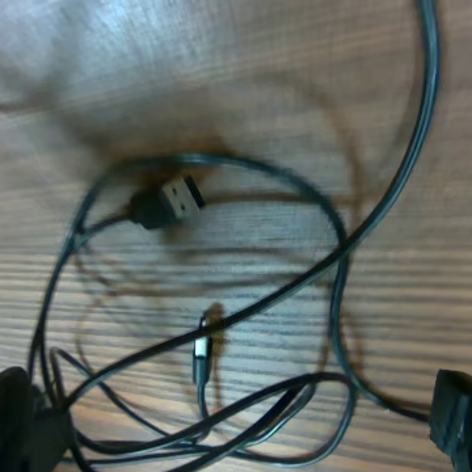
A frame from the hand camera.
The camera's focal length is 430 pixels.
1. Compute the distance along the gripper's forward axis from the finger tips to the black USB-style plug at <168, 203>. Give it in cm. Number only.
6.7
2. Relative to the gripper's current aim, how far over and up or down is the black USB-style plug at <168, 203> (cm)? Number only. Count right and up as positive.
-2.5, +1.9
